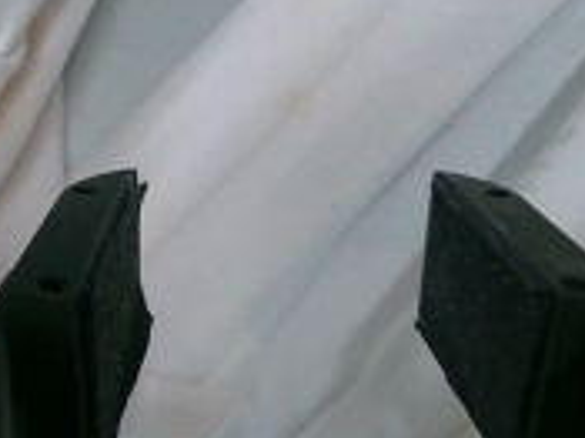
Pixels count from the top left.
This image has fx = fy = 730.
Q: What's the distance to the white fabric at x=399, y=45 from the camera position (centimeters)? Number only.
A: 19.9
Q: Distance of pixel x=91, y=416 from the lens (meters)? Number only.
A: 0.082
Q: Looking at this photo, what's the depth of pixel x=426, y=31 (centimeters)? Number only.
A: 19.9
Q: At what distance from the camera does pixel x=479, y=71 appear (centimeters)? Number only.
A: 19.3
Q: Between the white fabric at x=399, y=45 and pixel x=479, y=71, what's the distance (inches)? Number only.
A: 0.9
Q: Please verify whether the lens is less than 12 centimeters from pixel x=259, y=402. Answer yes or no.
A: No.
